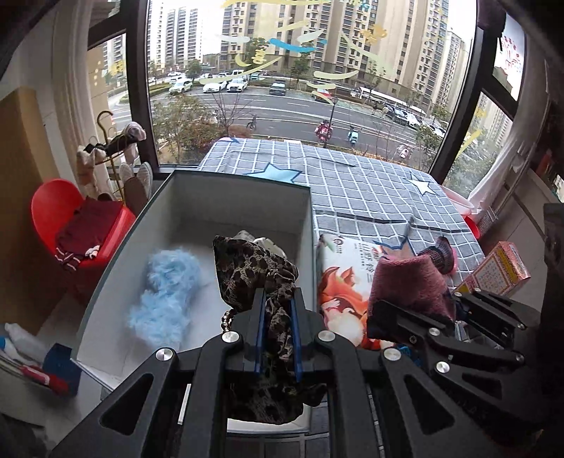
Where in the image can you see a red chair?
[51,202]

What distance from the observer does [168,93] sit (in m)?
0.813

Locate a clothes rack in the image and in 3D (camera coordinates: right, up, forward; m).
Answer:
[109, 148], at (-0.732, 0.409, 0.676)

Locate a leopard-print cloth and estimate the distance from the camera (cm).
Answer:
(252, 267), 13.2 cm

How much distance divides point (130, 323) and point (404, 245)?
1.488 feet

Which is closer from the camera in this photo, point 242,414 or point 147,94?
point 242,414

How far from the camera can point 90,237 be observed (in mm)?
571

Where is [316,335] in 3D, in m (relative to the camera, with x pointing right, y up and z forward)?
(0.016, -0.038, 0.082)

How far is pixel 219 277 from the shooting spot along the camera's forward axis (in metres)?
0.139

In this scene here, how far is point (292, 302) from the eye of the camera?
10.9cm

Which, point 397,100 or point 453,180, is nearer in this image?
point 397,100

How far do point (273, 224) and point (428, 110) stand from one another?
1.117 metres

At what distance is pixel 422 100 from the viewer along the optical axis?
2.427 feet

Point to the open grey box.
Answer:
(307, 218)

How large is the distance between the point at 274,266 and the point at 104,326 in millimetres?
183

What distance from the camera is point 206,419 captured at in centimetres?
4.2

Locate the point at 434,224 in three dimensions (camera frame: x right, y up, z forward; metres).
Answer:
(0.385, 0.043, 0.431)

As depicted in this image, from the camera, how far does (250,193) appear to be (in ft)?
0.980

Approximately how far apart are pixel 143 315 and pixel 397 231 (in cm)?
44.1

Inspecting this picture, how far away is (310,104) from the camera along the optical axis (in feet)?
2.791

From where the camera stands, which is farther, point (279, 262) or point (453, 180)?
point (453, 180)
